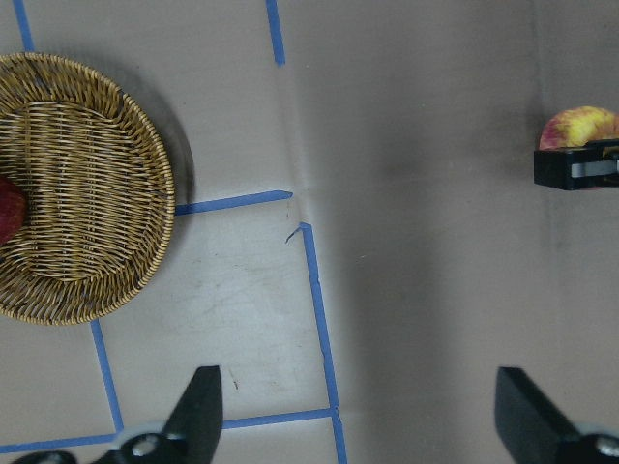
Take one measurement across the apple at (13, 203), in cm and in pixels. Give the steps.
Actual size: about 5.1 cm
Edges: (13, 183), (13, 237)
Size in pixels = 237 - 183 = 54 px
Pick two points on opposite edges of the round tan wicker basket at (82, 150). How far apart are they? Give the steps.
Actual size: about 23.3 cm
Edges: (87, 68), (87, 321)
Size in pixels = 321 - 68 = 253 px
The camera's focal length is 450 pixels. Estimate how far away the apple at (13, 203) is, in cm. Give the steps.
Distance from the camera = focal length * actual size / size in pixels = 450 * 5.1 / 54 = 42.5 cm
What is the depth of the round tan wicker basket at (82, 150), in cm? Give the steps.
Distance from the camera = focal length * actual size / size in pixels = 450 * 23.3 / 253 = 41.4 cm
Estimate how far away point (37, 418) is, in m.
0.49
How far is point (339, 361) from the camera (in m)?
0.47
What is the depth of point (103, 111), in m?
0.42
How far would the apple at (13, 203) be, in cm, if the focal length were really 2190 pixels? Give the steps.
Distance from the camera = focal length * actual size / size in pixels = 2190 * 5.1 / 54 = 206.8 cm
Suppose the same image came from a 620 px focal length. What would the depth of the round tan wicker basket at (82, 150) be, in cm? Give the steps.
Distance from the camera = focal length * actual size / size in pixels = 620 * 23.3 / 253 = 57.1 cm
